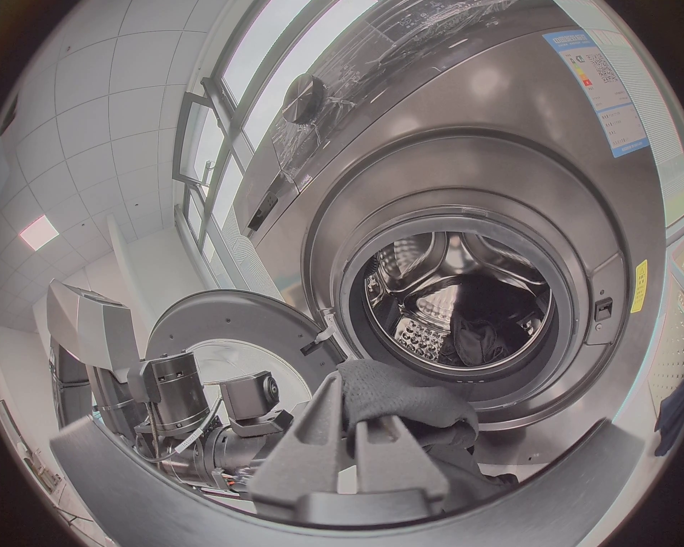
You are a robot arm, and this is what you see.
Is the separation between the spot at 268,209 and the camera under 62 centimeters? Yes
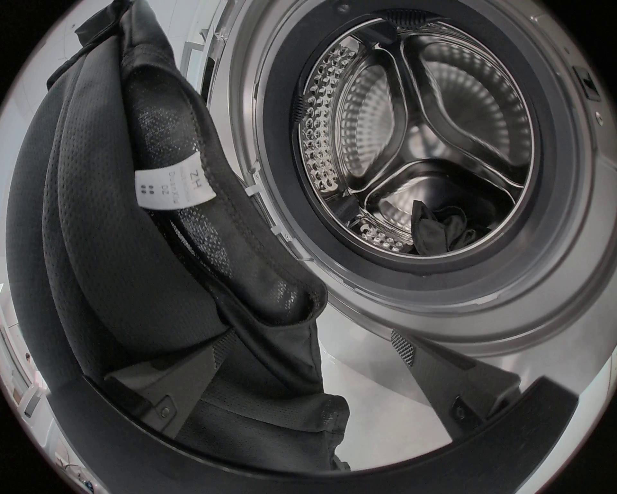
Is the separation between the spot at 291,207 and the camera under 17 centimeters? No
